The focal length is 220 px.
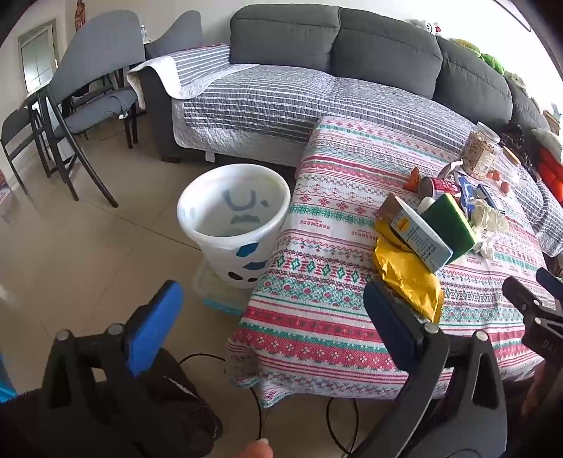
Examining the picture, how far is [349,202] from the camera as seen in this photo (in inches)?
12.38

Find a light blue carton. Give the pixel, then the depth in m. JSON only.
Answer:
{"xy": [419, 233], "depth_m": 0.221}

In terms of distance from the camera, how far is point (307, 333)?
18.5 cm

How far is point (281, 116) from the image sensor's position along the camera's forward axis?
60.9 centimetres

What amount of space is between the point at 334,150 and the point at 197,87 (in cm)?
57.0

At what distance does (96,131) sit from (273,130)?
6.619 ft

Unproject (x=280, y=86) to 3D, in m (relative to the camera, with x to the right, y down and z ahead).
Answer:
(0.026, -0.426, 0.591)

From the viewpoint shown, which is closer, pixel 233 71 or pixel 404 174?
pixel 404 174

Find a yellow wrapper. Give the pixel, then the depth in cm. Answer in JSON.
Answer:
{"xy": [405, 275], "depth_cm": 21.4}

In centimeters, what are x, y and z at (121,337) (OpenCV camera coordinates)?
(-5.6, 4.3, 5.7)

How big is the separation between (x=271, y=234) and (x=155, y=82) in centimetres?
79.4

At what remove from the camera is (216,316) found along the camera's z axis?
506 millimetres

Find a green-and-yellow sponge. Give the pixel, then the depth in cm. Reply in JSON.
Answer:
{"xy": [450, 226], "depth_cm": 21.8}

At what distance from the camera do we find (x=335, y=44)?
0.765 meters

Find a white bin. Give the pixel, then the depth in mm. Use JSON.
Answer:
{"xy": [234, 218], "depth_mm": 483}

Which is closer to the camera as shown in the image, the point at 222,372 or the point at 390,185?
the point at 390,185

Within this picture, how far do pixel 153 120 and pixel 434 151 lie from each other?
3.511 ft

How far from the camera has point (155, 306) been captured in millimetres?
78

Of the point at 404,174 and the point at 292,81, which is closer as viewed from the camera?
the point at 404,174

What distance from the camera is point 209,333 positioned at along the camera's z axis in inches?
18.74

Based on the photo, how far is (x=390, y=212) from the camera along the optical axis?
0.255 m
